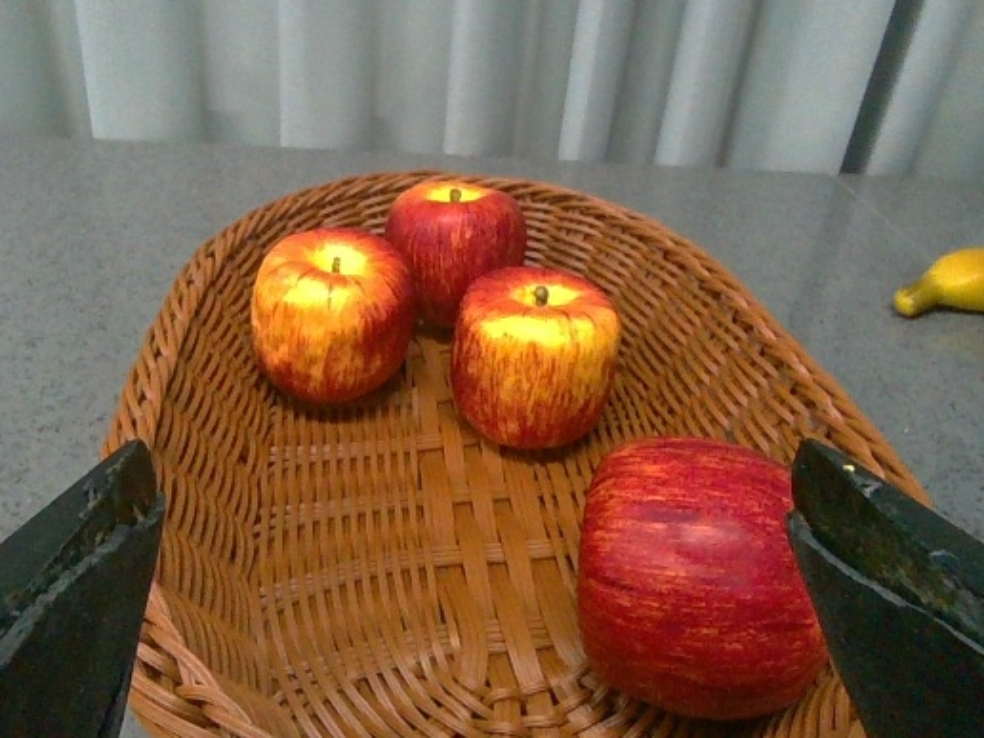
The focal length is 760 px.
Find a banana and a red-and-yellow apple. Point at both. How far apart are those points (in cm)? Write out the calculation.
Banana: at (967, 279), depth ≈ 43.3 cm
Red-and-yellow apple: at (330, 309), depth ≈ 29.2 cm
Offset across the image ≈ 35.4 cm
Depth offset = 43.3 - 29.2 = 14.1 cm
Distance = √(offset across the image² + depth offset²) = √(35.4² + 14.1²) = 38.1 cm
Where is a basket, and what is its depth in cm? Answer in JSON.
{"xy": [365, 576], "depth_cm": 25.2}
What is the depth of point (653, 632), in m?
0.18
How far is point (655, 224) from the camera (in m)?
0.38
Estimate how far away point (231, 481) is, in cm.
27.1
